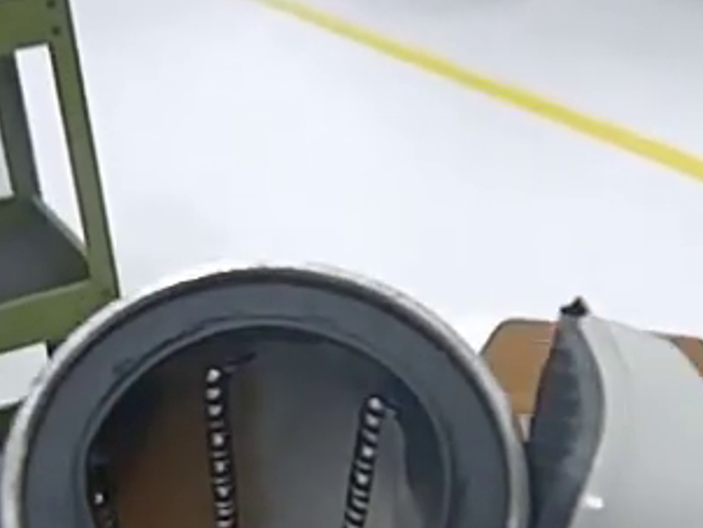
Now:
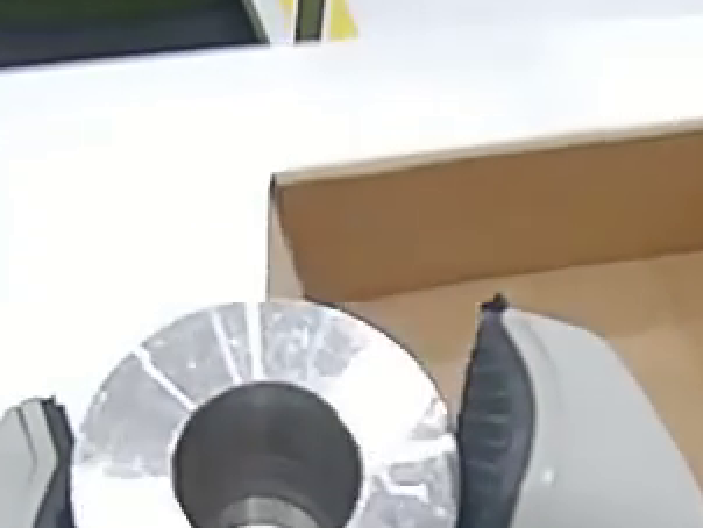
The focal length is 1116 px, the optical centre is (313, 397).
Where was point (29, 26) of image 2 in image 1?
out of view
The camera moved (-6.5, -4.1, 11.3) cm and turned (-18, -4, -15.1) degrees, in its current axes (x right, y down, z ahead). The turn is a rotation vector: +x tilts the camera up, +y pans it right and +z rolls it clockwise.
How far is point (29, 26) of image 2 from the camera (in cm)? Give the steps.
Same point in image 1: out of view, so can't triangulate
Depth ≈ 128.2 cm
